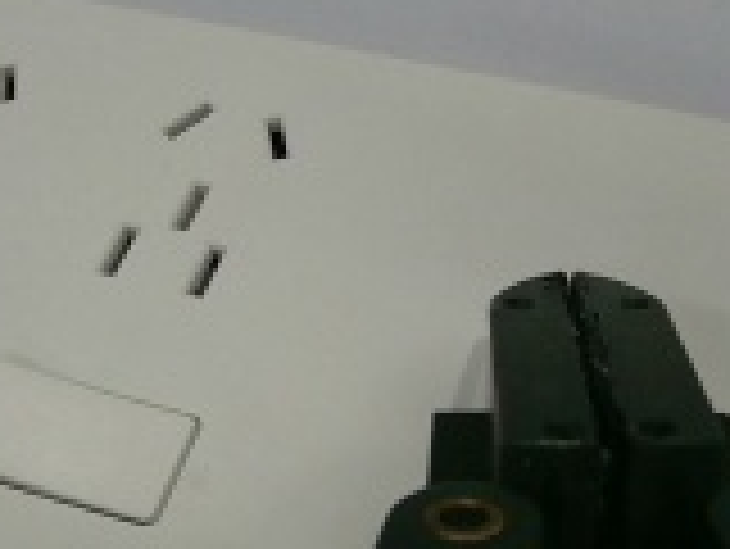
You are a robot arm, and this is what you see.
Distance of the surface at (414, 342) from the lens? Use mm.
120 millimetres from the camera.
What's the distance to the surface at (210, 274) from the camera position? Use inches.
The camera is 5.1 inches from the surface at (210, 274).
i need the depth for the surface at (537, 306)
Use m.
0.099 metres or so.
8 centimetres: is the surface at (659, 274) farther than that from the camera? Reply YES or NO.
YES
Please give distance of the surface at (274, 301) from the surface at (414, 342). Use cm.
About 1.9 centimetres, straight-line.
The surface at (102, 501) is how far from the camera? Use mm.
It's roughly 113 millimetres from the lens.
